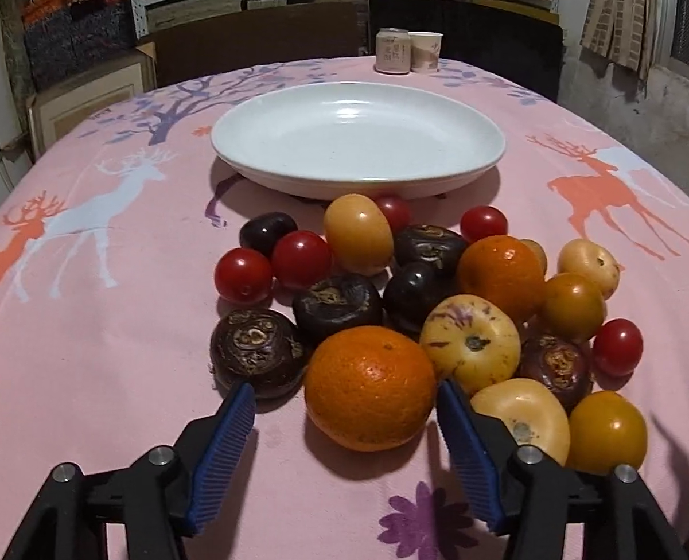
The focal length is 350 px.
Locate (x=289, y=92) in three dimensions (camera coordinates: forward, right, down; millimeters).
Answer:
(362, -63, -217)

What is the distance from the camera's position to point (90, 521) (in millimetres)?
53

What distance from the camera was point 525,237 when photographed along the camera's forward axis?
222mm

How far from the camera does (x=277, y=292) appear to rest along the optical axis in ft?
0.61

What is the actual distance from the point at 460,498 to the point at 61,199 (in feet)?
1.37

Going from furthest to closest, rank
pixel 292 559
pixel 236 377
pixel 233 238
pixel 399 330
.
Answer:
pixel 233 238 → pixel 399 330 → pixel 236 377 → pixel 292 559

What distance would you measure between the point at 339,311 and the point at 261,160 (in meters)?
0.19

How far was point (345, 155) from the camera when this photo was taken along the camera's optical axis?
29.3 centimetres

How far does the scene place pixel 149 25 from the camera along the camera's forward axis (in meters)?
1.01

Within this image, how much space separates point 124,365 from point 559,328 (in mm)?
213

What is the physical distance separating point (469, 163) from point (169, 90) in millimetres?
616

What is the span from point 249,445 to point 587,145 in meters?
0.50

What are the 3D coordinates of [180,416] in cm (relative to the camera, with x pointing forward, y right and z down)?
(13.2, -7.1, 5.8)

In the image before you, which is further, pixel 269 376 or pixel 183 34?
pixel 183 34

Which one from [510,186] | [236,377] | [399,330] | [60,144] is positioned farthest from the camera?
[60,144]

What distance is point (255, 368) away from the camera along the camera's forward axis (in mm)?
131

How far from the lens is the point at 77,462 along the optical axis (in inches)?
4.24

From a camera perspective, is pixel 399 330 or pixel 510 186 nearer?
pixel 399 330

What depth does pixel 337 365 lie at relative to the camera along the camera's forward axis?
0.362 feet

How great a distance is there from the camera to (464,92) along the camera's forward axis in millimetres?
498

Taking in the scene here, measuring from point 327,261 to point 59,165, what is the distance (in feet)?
1.46

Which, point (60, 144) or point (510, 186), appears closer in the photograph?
point (510, 186)

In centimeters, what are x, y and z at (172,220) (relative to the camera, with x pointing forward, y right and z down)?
(24.0, -12.8, -4.6)
